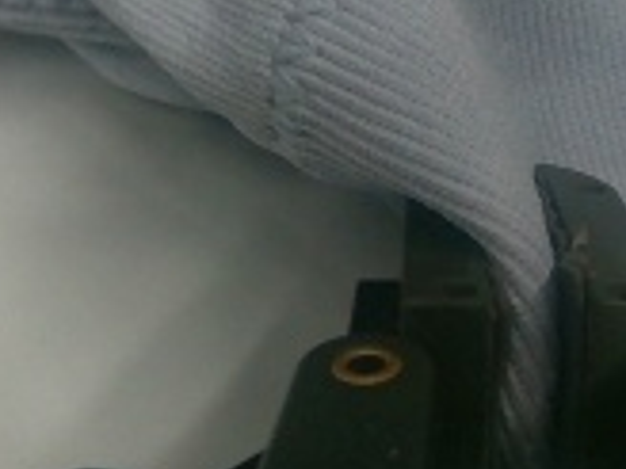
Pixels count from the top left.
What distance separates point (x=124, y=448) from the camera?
It's about 116 mm away.
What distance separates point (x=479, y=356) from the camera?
It's about 78 mm away.
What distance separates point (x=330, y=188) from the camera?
It's about 116 mm away.
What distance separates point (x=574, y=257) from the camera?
It's about 84 mm away.
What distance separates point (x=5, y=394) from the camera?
It's about 120 mm away.
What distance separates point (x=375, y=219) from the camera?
It's about 114 mm away.
